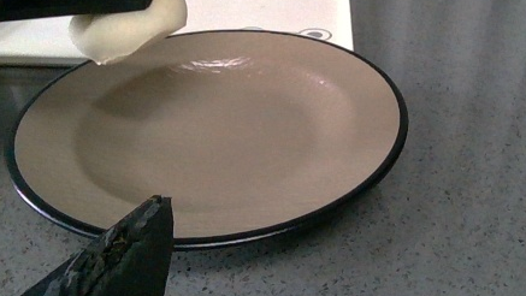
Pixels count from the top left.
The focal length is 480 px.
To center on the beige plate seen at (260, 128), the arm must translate left.
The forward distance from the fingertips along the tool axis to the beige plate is 0.20 m.
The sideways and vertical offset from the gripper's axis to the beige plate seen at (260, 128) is 0.05 m left and 0.11 m down.
